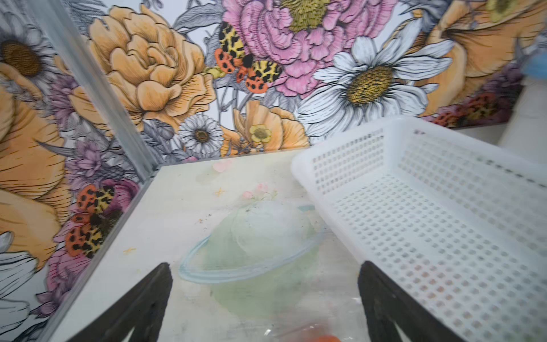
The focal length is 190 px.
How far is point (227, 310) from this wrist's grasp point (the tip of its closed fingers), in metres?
0.229

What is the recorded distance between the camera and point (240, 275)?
0.302 meters

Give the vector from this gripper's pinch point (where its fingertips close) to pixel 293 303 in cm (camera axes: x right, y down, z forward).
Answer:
(3.5, 12.6, 16.7)

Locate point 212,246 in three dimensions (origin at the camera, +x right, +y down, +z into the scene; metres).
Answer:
(-0.098, 0.137, 0.345)

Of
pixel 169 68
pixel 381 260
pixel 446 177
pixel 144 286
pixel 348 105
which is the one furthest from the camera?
pixel 348 105

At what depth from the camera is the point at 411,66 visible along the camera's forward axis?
1.430 ft

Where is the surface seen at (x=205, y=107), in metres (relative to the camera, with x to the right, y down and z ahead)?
(-0.162, -0.141, 0.499)

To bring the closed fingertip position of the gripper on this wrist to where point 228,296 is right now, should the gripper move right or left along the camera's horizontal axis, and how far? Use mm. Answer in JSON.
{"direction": "left", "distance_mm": 57}

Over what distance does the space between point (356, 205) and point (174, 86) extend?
48.3 centimetres

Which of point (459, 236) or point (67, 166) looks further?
point (67, 166)

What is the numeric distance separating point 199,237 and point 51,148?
1.035 ft

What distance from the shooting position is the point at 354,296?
0.838 feet

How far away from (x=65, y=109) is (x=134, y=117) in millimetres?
144

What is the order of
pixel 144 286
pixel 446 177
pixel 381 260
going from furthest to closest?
pixel 446 177
pixel 381 260
pixel 144 286

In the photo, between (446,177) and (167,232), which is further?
(167,232)

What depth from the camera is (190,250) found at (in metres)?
0.348

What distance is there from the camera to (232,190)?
1.456ft

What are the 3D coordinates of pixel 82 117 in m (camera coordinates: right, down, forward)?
(-0.399, -0.097, 0.412)

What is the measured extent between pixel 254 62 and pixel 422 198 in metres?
0.425

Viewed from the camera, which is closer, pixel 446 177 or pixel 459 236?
pixel 459 236

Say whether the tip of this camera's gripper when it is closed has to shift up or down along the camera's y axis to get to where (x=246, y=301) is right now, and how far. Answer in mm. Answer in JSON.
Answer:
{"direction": "down", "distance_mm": 131}

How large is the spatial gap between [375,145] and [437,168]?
10.6cm

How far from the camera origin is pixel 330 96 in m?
0.476

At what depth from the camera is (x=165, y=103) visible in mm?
497

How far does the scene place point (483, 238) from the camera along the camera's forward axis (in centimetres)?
28.0

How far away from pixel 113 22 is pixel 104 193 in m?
0.346

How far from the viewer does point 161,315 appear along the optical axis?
0.086 metres
